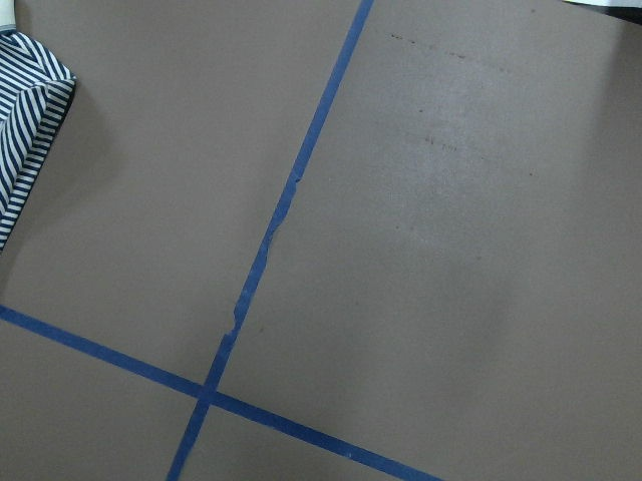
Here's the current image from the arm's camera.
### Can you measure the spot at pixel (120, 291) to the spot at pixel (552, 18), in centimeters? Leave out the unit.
42.0

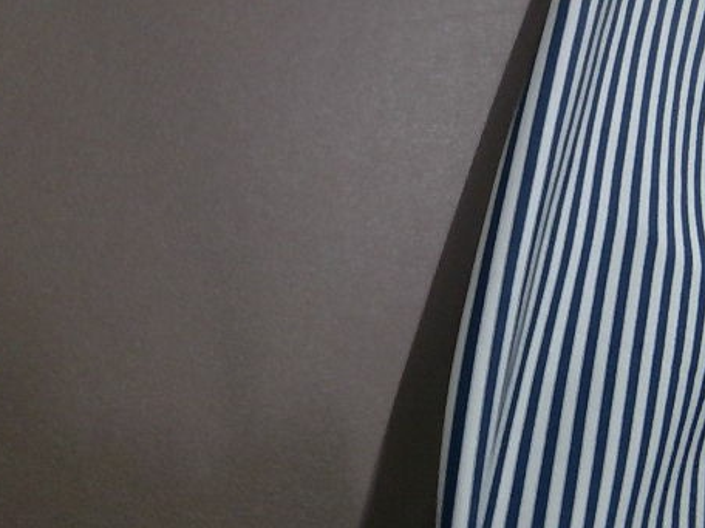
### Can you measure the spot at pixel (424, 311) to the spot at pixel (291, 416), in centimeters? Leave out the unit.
4.4

